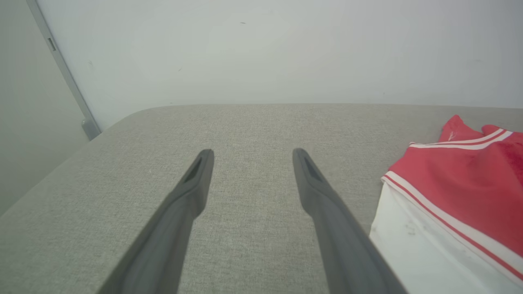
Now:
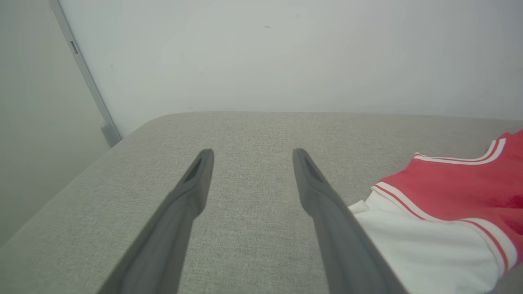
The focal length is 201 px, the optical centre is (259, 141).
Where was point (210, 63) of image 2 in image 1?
[189, 59]
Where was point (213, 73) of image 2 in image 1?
[192, 68]
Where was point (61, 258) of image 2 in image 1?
[44, 235]
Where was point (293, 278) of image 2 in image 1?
[253, 238]
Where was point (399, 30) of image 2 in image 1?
[365, 27]
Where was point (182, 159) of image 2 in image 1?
[160, 147]
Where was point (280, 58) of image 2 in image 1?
[256, 53]
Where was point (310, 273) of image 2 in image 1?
[267, 234]
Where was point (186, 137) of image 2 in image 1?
[164, 128]
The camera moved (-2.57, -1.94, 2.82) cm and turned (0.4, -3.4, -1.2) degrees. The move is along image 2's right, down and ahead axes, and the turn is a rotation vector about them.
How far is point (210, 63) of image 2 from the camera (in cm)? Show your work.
In image 1: (189, 59)
Lens distortion: small
Without the rotation = (189, 59) rotated by (-0.4, 3.4, 1.2) degrees = (204, 61)
Parallax in x = 204 - 210 = -6 px, too small to triangulate
Estimated depth ~ 58.3 cm
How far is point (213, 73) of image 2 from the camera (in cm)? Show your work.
In image 1: (192, 68)
Lens distortion: small
Without the rotation = (192, 68) rotated by (-0.4, 3.4, 1.2) degrees = (207, 70)
Parallax in x = 207 - 213 = -6 px, too small to triangulate
Estimated depth ~ 59.7 cm
